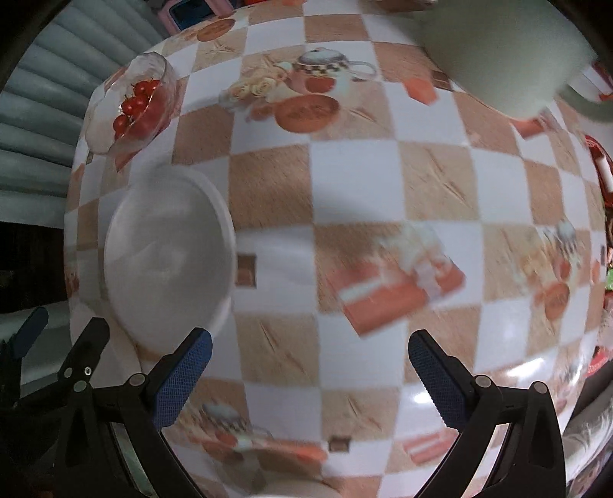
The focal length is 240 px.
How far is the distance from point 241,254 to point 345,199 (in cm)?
9.9

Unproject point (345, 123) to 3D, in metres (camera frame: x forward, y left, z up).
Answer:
(0.186, -0.032, 0.121)

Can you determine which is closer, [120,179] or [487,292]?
[487,292]

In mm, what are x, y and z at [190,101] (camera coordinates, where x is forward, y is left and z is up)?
(214, 144, 191)

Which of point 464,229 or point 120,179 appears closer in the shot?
point 464,229

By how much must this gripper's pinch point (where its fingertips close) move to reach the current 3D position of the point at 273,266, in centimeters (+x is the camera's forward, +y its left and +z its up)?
(6.8, 3.1, 3.0)

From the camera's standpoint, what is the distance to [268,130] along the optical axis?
0.197 m

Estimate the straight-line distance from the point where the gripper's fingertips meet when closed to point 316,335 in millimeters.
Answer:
72

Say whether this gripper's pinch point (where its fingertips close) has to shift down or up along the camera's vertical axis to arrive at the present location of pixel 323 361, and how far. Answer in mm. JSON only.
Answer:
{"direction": "down", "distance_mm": 55}

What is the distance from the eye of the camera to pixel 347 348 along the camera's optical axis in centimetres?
19.2

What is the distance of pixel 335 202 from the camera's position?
0.188 m

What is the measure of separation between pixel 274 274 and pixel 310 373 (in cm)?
9.6

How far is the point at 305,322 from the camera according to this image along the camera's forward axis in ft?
0.643

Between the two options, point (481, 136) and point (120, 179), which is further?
point (120, 179)

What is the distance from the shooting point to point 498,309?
168 millimetres

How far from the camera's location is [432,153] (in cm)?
17.6

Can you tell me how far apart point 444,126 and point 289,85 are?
160 mm

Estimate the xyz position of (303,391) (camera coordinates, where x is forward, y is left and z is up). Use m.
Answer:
(0.199, 0.005, -0.126)

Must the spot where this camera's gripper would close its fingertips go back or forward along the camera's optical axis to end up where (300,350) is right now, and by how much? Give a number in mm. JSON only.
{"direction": "forward", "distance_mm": 68}

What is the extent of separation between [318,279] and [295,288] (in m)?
0.020

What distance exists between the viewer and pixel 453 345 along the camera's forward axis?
17.6 centimetres

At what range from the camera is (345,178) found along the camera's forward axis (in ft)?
0.612

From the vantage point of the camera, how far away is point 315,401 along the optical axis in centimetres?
19.8

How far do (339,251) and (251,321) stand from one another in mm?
99

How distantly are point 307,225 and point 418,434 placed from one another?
0.803ft
